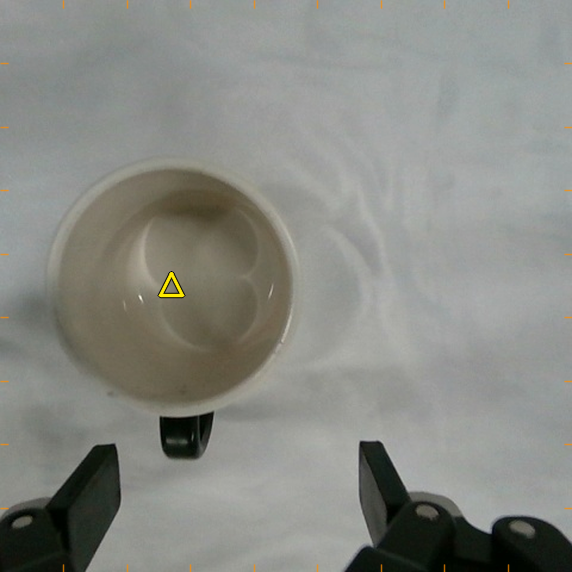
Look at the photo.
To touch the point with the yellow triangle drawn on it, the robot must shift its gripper 4.0 centimetres to the left, 5.2 centimetres up and 8.7 centimetres forward.
